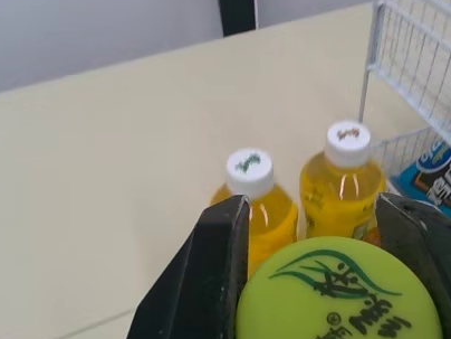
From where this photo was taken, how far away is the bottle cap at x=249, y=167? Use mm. 267 millimetres
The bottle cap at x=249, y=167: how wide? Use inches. 1.1 inches
